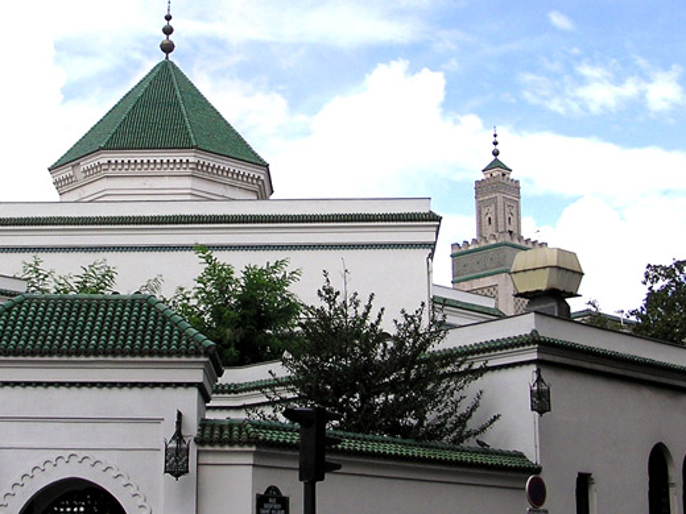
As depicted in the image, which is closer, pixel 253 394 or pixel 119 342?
pixel 119 342

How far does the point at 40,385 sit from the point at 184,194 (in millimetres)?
27871

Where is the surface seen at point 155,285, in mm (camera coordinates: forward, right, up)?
(39882, -6035, -911)

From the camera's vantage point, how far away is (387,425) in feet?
71.5

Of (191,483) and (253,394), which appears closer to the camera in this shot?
(191,483)

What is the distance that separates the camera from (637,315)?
4789cm

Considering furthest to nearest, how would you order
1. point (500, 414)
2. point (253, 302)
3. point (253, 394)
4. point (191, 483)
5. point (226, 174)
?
point (226, 174), point (253, 302), point (253, 394), point (500, 414), point (191, 483)

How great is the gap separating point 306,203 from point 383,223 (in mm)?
2635

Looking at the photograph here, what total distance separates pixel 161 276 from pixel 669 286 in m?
20.6

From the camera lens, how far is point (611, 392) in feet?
74.4

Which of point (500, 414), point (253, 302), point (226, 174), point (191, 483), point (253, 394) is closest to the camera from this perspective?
point (191, 483)

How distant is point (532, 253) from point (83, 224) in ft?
65.2

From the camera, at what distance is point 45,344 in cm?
1655

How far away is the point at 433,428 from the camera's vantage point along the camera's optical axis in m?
21.5

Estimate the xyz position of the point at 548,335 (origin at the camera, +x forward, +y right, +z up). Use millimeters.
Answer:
(21717, 3521, -1349)

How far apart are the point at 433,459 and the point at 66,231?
2427 cm

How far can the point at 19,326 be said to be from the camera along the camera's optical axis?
16948mm

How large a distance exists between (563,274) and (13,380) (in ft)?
38.2

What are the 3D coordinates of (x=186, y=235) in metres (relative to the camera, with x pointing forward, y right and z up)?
(40.35, -5.07, 0.71)

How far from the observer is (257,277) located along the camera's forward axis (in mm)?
37582

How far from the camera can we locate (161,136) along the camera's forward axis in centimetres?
4540

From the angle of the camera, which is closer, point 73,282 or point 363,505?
point 363,505

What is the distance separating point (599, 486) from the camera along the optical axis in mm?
21912
